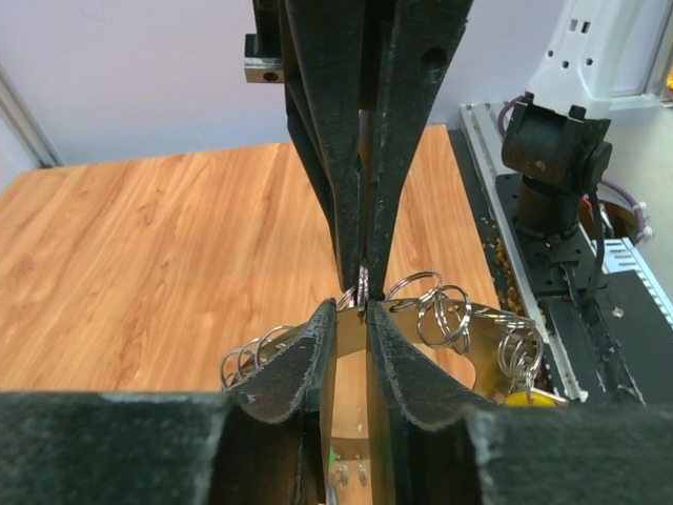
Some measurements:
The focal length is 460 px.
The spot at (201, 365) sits 43.5 cm from the camera.
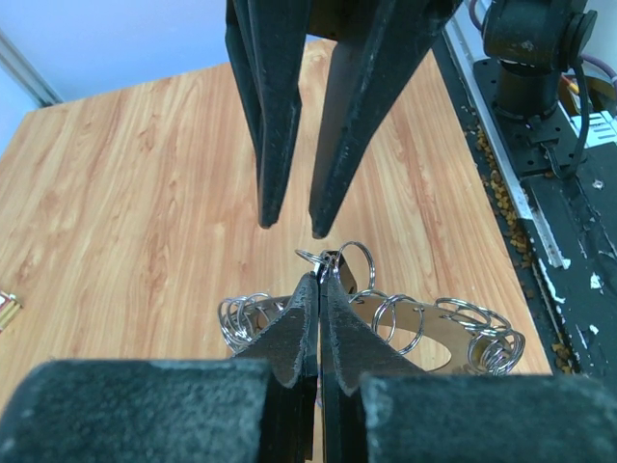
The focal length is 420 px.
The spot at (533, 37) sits 36.4 cm from the camera.
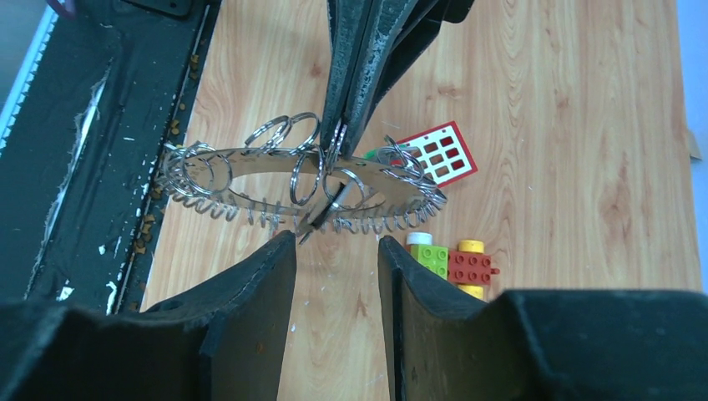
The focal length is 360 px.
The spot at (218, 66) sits 37.7 cm from the camera.
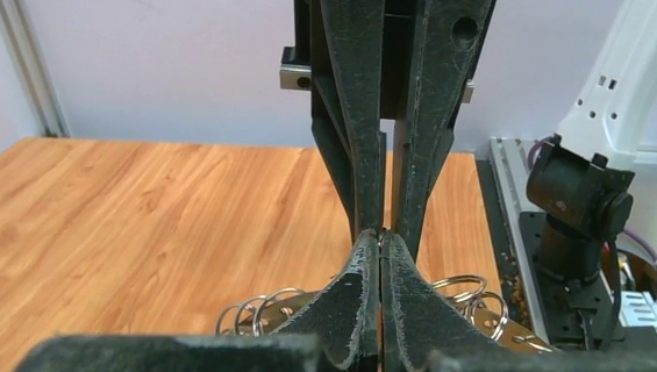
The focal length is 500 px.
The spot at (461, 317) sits 8.6 cm from the camera.
